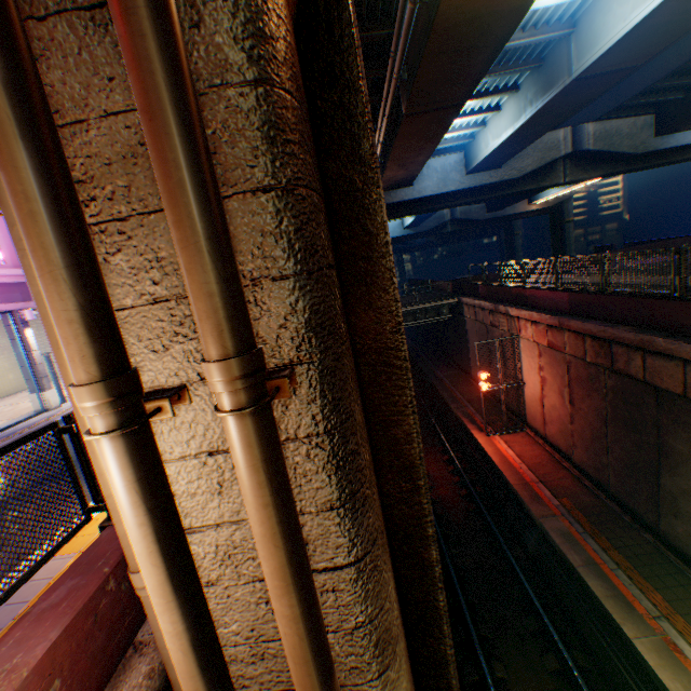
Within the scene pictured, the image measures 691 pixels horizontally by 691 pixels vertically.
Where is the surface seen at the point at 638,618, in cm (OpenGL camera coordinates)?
(706, -657, -832)

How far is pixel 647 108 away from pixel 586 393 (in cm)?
1973

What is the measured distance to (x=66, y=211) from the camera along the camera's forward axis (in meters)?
1.24

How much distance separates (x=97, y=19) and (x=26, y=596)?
243 inches

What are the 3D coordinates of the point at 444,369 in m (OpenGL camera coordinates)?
(8.42, -2.07, -29.45)

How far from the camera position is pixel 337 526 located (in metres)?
1.85

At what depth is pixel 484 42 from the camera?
8086mm

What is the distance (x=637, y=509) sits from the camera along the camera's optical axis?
35.4ft

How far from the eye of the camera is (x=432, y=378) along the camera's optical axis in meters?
27.8

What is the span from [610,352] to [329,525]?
39.9 feet

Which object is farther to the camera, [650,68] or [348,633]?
[650,68]

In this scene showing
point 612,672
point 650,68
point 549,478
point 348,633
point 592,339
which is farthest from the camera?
point 650,68

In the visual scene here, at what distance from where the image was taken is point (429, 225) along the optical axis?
46.6 meters

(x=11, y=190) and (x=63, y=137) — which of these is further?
(x=63, y=137)

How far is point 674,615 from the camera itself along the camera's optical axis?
8.20 meters

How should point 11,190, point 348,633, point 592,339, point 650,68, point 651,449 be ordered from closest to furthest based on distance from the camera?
point 11,190 → point 348,633 → point 651,449 → point 592,339 → point 650,68

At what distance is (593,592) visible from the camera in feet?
30.0

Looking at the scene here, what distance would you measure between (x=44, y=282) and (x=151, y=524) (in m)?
1.03

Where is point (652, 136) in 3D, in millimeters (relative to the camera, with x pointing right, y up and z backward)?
(18323, 12462, -20609)

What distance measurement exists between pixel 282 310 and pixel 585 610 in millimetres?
12777

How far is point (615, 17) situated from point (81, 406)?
46.6 ft

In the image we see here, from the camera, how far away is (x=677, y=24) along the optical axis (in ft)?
29.1
